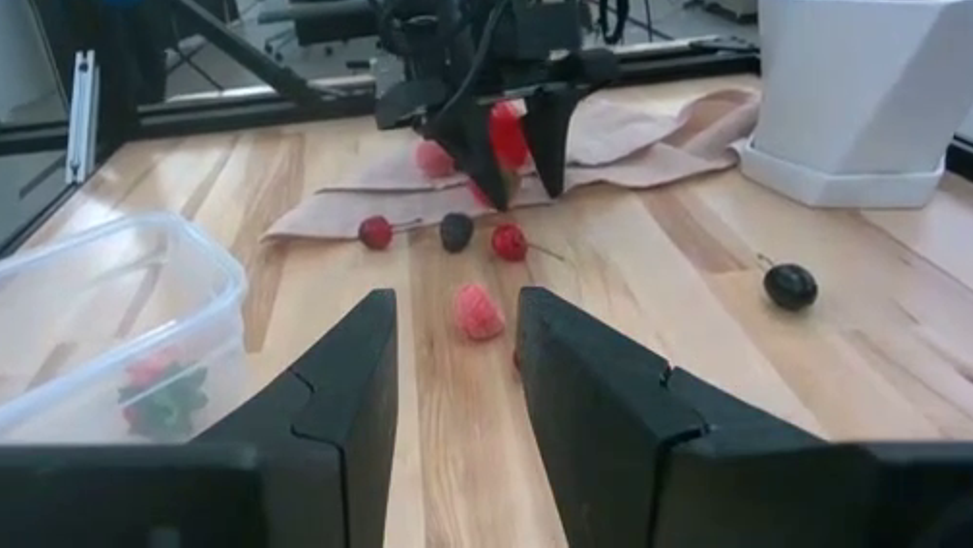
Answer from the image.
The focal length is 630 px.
Prompt: Along the approach vector, what's the offset from the TCP to the red strawberry @ (x=372, y=229)?
A) 59.8 cm B) 31.5 cm C) 113.6 cm D) 215.8 cm
Response: B

Prompt: 10 cm forward along the gripper axis — would that still leave it short of the black berry @ (x=790, y=283)?
A) No B) Yes
Response: B

Prompt: how far is the red strawberry @ (x=372, y=229) off the gripper centerline, left or right?
A) left 2.9 cm B) right 2.9 cm
Response: A

